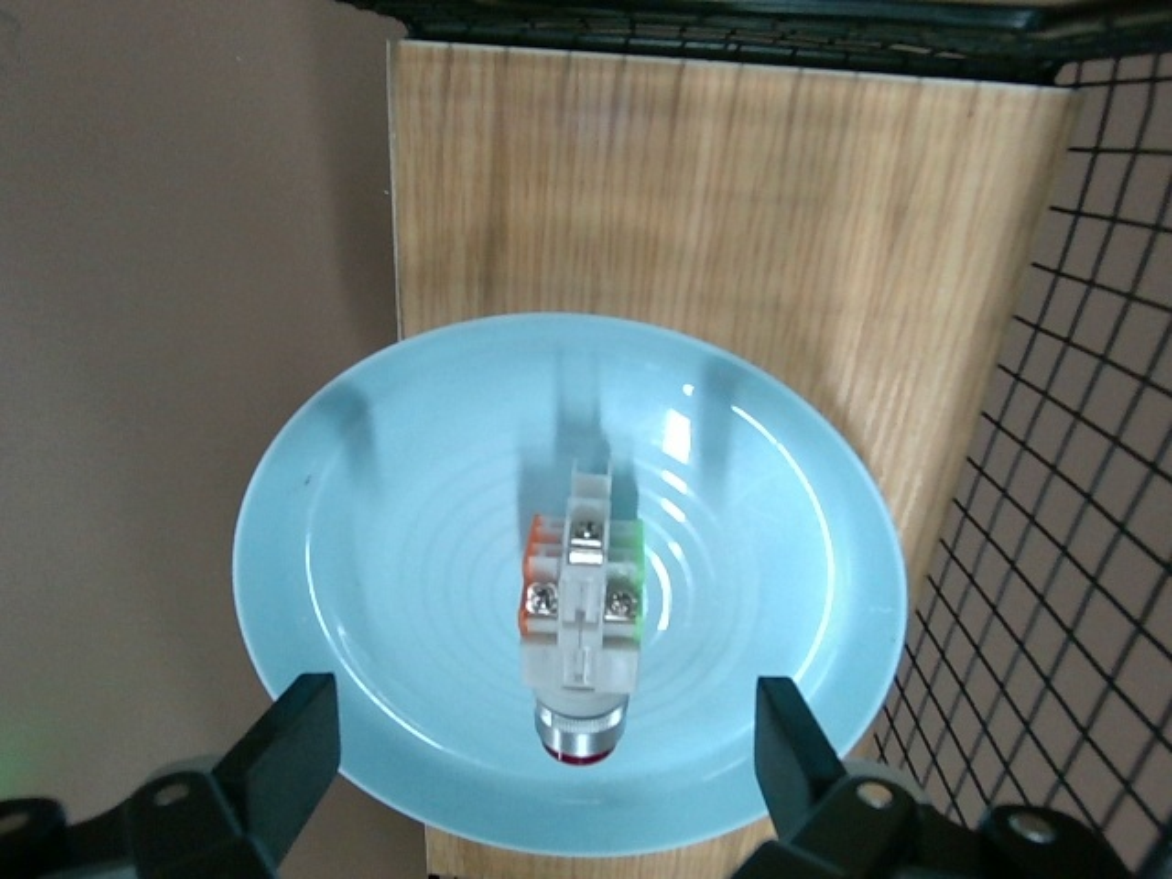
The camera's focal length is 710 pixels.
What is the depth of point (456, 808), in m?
0.234
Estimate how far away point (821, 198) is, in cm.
16.6
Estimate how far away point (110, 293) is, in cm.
34.7
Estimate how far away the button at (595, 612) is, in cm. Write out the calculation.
Real span ≈ 2.9 cm
Edge pixels: (520, 612), (641, 612)
Apparent span = 641 - 520 = 121 px
Distance = focal length × real span / apparent span = 710 × 2.9 / 121 = 17.0 cm
